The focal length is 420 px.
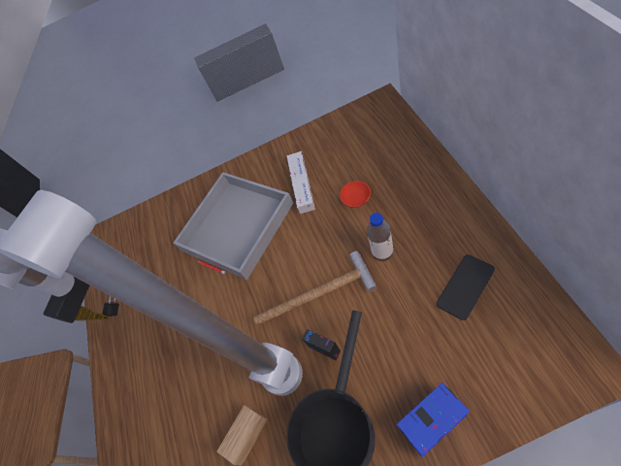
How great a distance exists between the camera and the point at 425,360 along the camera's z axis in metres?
0.936

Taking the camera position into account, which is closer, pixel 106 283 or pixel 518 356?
pixel 106 283

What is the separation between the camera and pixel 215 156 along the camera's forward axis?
2.750 metres

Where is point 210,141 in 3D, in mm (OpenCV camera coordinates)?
(-683, -623, 2838)

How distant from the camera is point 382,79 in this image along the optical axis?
2.743 meters

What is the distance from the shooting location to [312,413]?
0.933m

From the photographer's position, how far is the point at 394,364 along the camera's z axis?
94.8 cm

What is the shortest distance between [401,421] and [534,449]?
1.095 m

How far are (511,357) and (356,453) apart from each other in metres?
0.389

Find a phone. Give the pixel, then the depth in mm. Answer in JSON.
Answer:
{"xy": [465, 286], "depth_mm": 989}

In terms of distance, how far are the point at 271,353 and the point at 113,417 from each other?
1.606ft

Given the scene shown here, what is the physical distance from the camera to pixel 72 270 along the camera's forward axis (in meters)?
0.516

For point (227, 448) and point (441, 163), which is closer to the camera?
point (227, 448)

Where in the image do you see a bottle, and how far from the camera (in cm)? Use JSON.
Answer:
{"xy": [379, 238], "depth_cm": 98.0}

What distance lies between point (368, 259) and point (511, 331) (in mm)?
371

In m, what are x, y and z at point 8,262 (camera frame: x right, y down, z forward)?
(-0.425, 0.042, 0.587)

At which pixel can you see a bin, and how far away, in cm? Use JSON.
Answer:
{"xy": [234, 224], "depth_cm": 125.1}

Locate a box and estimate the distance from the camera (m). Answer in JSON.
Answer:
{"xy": [321, 345], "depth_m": 0.930}

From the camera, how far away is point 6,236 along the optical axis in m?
0.464

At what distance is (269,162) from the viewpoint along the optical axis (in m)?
1.347

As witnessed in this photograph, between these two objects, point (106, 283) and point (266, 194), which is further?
point (266, 194)
